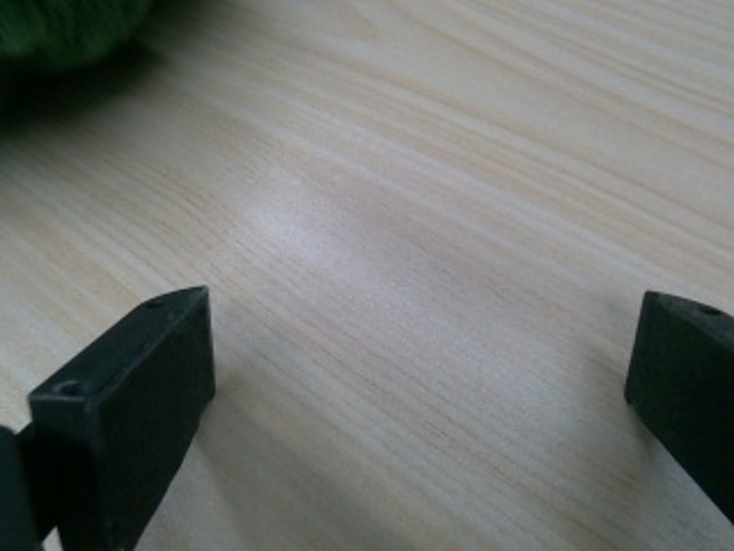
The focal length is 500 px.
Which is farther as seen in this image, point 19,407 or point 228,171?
point 228,171

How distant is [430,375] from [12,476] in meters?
0.072

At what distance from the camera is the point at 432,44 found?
0.152 m

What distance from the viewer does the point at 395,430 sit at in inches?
3.84

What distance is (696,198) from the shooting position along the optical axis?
12.4 centimetres

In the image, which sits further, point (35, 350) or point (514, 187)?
point (514, 187)

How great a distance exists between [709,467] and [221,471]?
0.263ft

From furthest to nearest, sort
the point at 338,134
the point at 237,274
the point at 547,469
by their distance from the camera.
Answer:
1. the point at 338,134
2. the point at 237,274
3. the point at 547,469

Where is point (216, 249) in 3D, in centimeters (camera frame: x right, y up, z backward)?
(-3.5, 0.6, -11.7)

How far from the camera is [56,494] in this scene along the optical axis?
56mm

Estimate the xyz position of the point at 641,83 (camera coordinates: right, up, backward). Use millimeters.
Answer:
(80, 56, -143)

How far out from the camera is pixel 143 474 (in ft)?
0.211

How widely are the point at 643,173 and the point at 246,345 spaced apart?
10.8cm

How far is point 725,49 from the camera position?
0.151 metres

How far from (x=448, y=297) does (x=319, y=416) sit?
0.038 meters

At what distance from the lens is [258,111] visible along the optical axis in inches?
5.44

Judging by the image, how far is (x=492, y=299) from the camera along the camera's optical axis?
111mm
